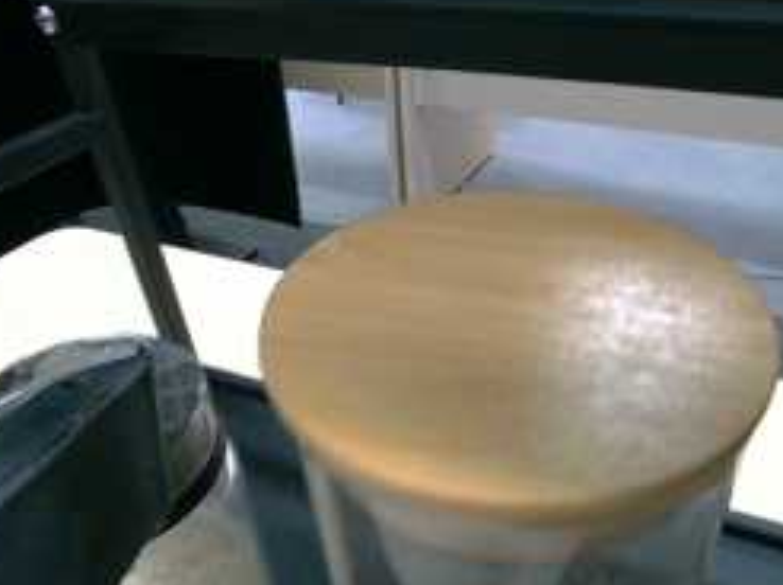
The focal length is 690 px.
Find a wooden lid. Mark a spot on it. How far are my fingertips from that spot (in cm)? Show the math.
Where the fingertips would meet: at (477, 387), depth ~ 11.2 cm
Wooden lid: at (520, 344), depth ~ 8.7 cm
Ahead = object depth - fingertip depth = 8.7 - 11.2 = -2.5 cm
Right of the fingertips ~ 0.3 cm
Down from the fingertips ~ -0.7 cm
Total distance = sqrt(ahead**2 + right**2 + down**2) = sqrt((-2.5)**2 + 0.3**2 + (-0.7)**2) = 2.6 cm
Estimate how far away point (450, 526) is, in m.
0.076
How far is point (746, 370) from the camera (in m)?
0.082
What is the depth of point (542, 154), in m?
2.150
